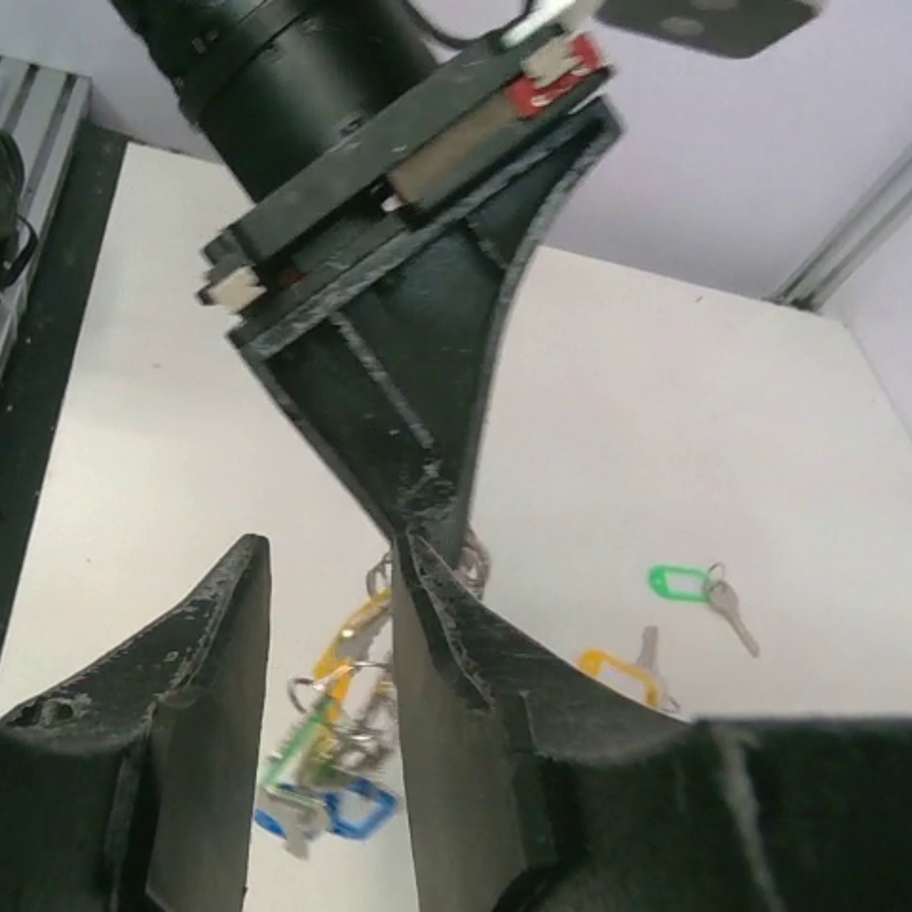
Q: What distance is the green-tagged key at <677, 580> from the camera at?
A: 53.3 cm
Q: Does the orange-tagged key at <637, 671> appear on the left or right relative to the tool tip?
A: Right
